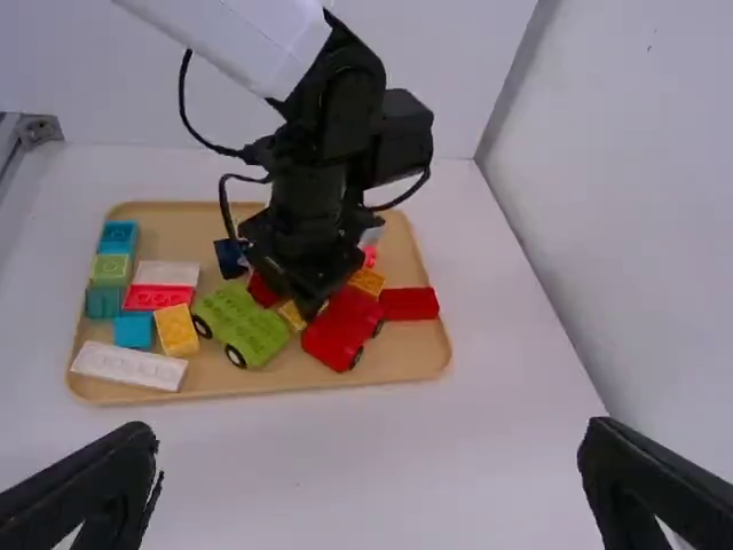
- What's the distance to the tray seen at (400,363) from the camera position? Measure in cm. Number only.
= 48.5
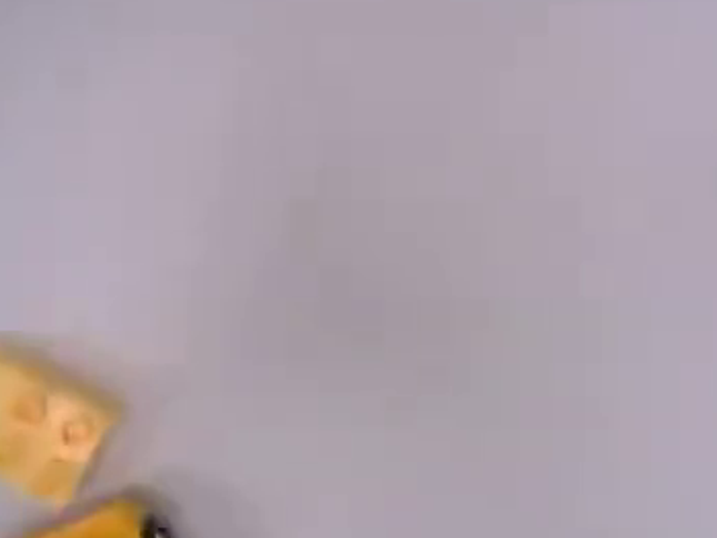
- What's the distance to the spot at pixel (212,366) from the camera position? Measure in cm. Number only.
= 25.7
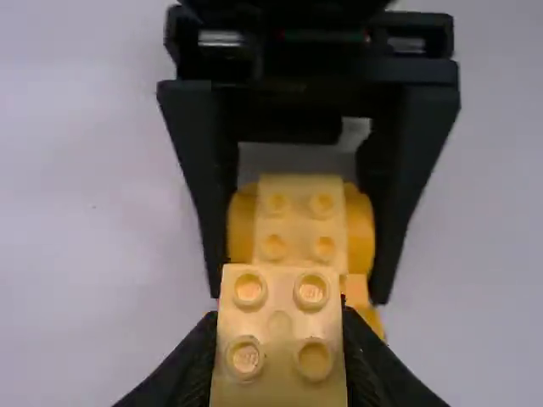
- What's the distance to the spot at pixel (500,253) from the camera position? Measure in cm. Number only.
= 14.9
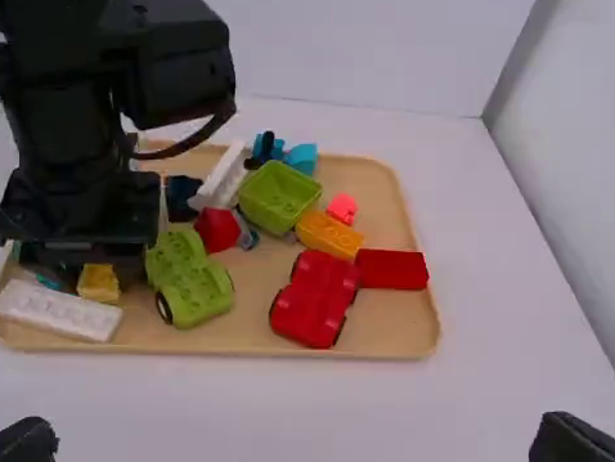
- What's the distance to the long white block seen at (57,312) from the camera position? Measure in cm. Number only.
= 38.9
